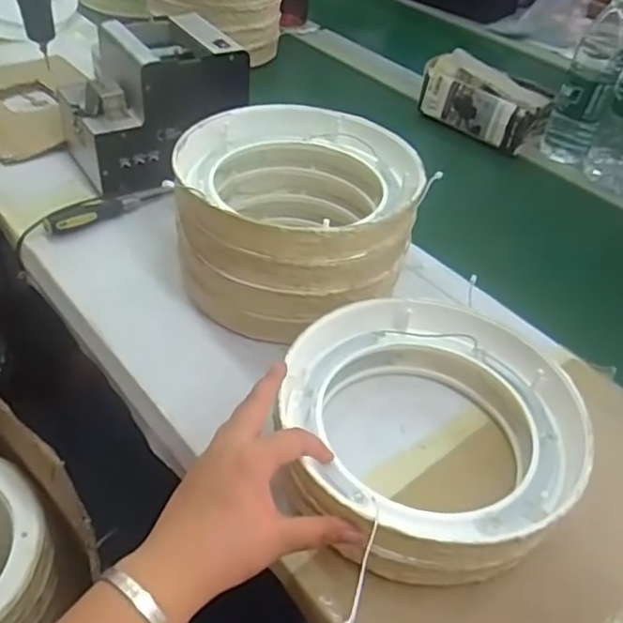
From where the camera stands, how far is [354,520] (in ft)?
1.241

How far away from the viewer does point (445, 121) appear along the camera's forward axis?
87.3 centimetres

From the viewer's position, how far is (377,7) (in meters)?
1.318

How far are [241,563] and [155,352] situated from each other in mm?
231

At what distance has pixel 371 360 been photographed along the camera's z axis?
0.527 metres

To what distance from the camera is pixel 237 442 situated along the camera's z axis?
370 millimetres

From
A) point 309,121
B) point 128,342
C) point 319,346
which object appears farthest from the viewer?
point 309,121

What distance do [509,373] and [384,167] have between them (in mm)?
222

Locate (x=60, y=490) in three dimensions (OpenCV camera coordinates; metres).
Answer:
(-0.218, 0.155, 0.539)

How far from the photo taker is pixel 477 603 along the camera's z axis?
39.2cm

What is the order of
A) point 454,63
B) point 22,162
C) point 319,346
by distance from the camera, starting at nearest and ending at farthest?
1. point 319,346
2. point 22,162
3. point 454,63

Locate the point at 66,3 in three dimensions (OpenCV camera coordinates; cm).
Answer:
(-39.3, -49.4, 99.4)

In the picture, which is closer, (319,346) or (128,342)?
(319,346)

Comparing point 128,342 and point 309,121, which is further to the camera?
point 309,121

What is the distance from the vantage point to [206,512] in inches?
13.65

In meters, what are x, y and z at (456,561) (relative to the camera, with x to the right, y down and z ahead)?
(0.088, 0.151, 0.376)

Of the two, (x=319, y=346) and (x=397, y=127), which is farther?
(x=397, y=127)

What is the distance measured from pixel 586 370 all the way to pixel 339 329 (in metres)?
0.237

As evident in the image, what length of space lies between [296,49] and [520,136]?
401 millimetres

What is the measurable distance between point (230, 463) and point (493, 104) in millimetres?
651

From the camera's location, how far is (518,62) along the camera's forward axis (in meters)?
1.140

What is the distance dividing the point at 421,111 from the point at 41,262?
1.869 feet

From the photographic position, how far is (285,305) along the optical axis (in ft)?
1.672
